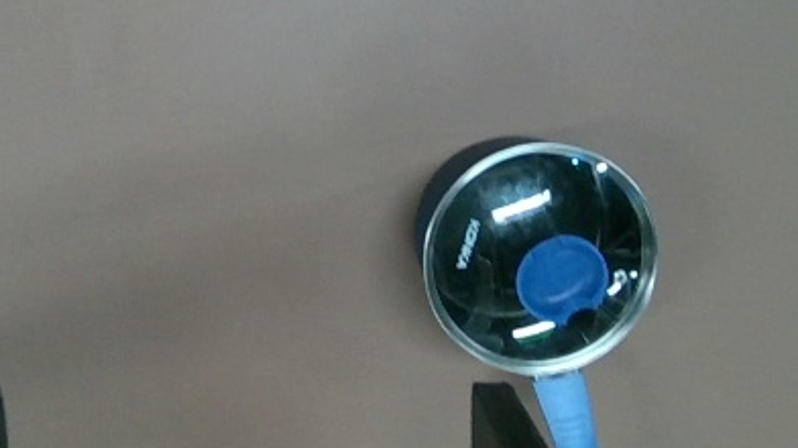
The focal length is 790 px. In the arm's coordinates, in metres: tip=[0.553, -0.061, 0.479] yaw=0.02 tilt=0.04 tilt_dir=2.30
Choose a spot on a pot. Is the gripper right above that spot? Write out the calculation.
Pot: at (540, 261)
Spot straight below the gripper: (287, 132)
Error right in the image: about 0.173 m
Error up in the image: about -0.074 m
Image right, in the arm's axes = (cos(yaw), sin(yaw)) = (cos(0.02), sin(0.02)) = (1.000, 0.020)
Image up, in the arm's axes = (-sin(yaw), cos(yaw)) = (-0.020, 1.000)
Move = error right * image right + error up * image up = 0.173 * (1.000, 0.020) + (-0.074) * (-0.020, 1.000) = (0.174, -0.071) m
Goal = tip + move = (0.553, -0.061) + (0.174, -0.071) = (0.727, -0.132) m
Distance to move = sqrt(0.174^2 + (-0.071)^2) = 0.188 m
Lined up (within 0.02 m)? 0.188 >= 0.02, so no
